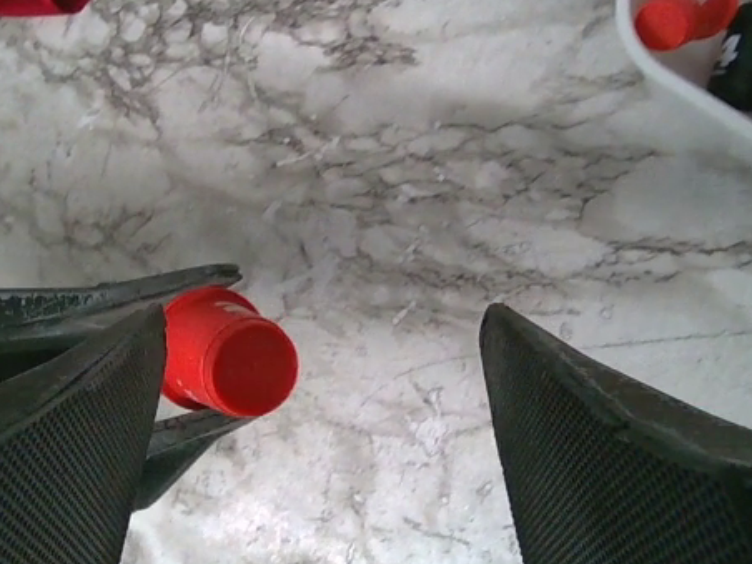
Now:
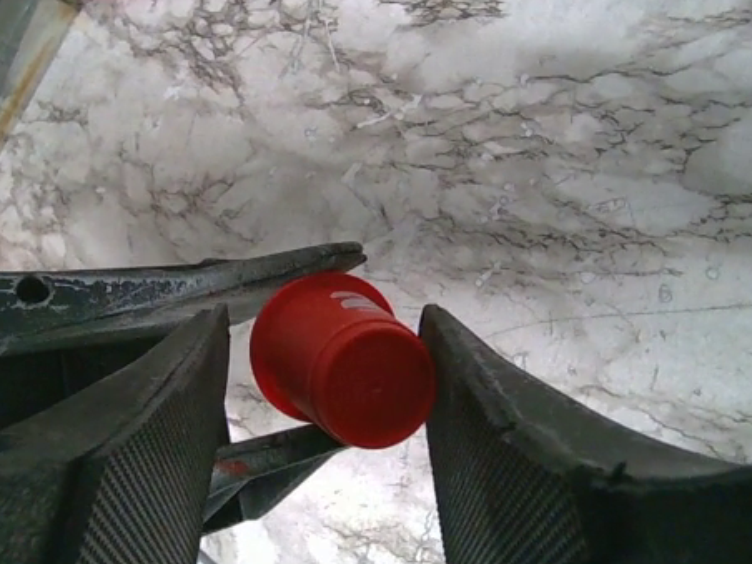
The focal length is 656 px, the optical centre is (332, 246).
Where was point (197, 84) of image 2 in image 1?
[113, 114]
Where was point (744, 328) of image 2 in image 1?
[633, 364]
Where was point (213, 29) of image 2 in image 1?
[130, 58]
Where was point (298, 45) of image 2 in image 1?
[218, 81]
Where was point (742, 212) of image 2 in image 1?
[631, 257]
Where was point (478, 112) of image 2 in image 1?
[394, 155]
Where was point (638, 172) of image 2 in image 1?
[540, 218]
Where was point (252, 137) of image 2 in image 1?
[170, 170]
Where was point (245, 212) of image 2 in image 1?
[164, 246]
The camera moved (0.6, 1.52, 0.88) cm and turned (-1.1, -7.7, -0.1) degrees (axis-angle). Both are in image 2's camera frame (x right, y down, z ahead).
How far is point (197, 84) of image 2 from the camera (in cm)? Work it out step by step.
In image 1: (113, 114)
Lens distortion: small
Corrected for the turn = (113, 114) rotated by (1.1, 7.7, 0.1) degrees = (207, 105)
Shift in y = 105 − 84 = 21 px
Pixels from centre = 105 − 246 = -141 px
Depth = (focal length × move down − pixels from centre × move ahead) / shift = (656 × 1.52 − (-141) × 0.88) / 21 = (997.12 − (-124.08)) / 21 = 1121.2 / 21 = 53.4 cm
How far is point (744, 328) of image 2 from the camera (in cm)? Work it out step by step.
In image 1: (633, 364)
Lens distortion: small
Corrected for the turn = (633, 364) rotated by (1.1, 7.7, 0.1) degrees = (746, 360)
Shift in y = 360 − 328 = 32 px
Pixels from centre = 360 − 246 = 114 px
Depth = (focal length × move down − pixels from centre × move ahead) / shift = (656 × 1.52 − 114 × 0.88) / 32 = (997.12 − 100.32) / 32 = 896.8 / 32 = 28.0 cm
